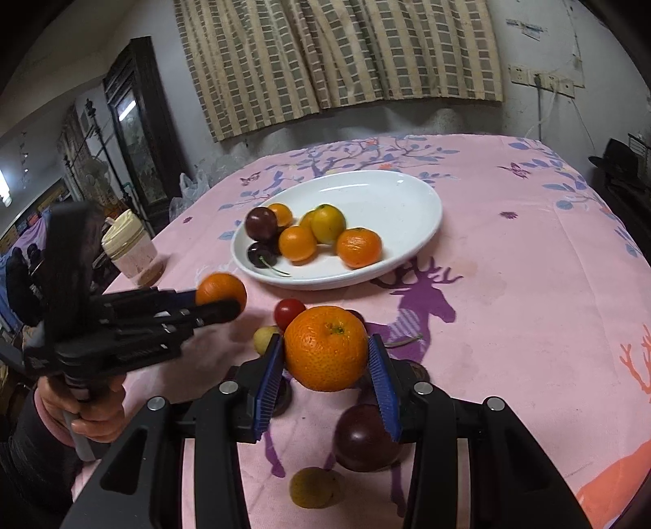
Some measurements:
Is point 284,466 at a shallower depth than point 158,301?
=> yep
What's the z-distance of point 296,460 from the camera? (Unit: inches) A rough figure will do. Don't use digits.
=> five inches
From the viewpoint of this shot, is point 523,397 under 3.1 inches away?
=> nope
Please report the distance between the lens and point 305,131. (Unit: inches) A rough figure will do. Don't use digits.
=> forty-two inches
Do you think point 314,102 or point 439,210 is closer to the camera?
=> point 439,210
